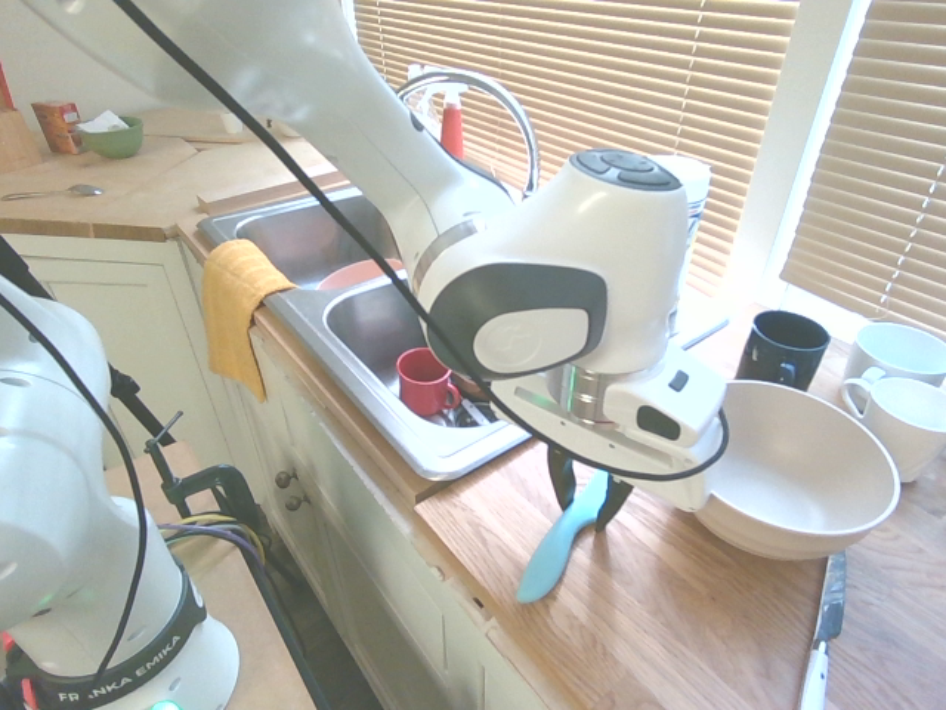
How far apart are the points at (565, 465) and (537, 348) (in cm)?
20.8
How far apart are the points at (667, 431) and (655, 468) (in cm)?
5.8
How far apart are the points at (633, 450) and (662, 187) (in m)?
0.207
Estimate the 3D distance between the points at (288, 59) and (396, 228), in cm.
17.2
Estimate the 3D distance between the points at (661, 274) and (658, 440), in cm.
12.6
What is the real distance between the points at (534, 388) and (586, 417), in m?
0.058
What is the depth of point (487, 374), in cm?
35.7
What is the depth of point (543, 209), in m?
0.339
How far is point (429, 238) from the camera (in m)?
0.377
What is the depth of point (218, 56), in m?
0.232
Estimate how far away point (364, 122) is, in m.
0.364
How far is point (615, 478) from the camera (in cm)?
49.0
